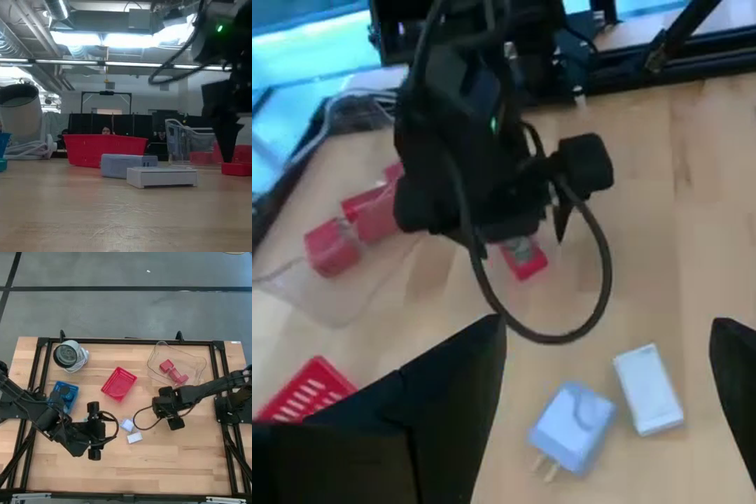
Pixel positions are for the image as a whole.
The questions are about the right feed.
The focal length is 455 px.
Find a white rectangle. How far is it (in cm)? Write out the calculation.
Location: (647, 388)
Endpoints: (633, 348), (663, 430)
Span in pixels = √((663 - 633)² + (430 - 348)²) = 87 px
Physical span ≈ 6.5 cm
Distance from the camera = focal length × physical span / span in pixels = 455 × 6.5 / 87 = 34.0 cm
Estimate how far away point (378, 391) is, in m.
0.067
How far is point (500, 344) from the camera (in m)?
0.098
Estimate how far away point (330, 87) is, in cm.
277.6
